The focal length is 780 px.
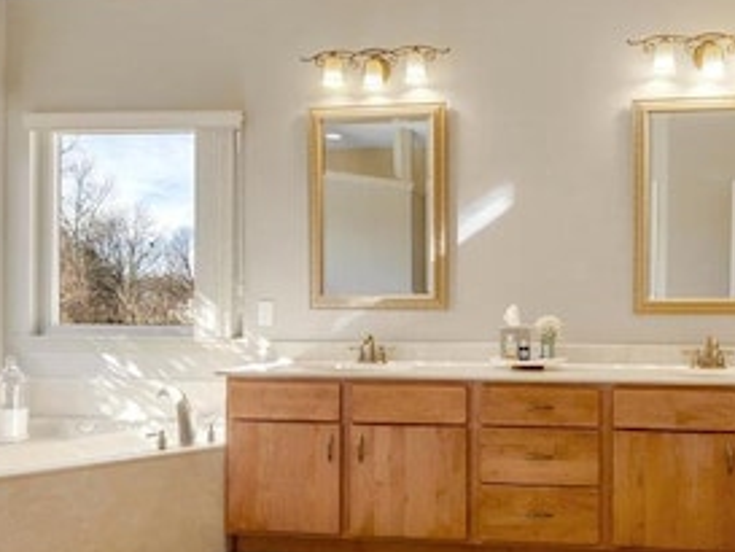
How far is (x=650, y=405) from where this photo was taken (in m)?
3.01

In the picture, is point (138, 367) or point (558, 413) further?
point (138, 367)

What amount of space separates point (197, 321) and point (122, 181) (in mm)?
856

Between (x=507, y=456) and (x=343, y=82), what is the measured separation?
6.61ft

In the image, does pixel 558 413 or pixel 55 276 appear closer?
pixel 558 413

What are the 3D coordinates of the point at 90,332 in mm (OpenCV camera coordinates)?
(-1428, 307, 4208)

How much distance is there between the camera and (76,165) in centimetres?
431

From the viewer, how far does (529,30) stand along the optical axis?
3820 millimetres

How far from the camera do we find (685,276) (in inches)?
140

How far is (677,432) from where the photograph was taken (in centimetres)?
298

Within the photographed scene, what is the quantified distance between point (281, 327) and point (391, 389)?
2.98 ft

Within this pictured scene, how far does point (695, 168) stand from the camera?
3569 millimetres

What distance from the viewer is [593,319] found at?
11.9ft

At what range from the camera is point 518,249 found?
12.3ft

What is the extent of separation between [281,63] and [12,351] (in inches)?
80.5

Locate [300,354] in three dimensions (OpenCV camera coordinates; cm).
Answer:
(-33, 40, 394)

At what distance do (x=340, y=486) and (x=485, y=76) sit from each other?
2.06 meters

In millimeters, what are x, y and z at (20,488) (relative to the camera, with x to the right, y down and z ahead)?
(-1250, 780, 2911)

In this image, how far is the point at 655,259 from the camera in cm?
358

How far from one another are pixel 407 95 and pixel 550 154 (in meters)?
0.76

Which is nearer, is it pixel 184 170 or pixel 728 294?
pixel 728 294
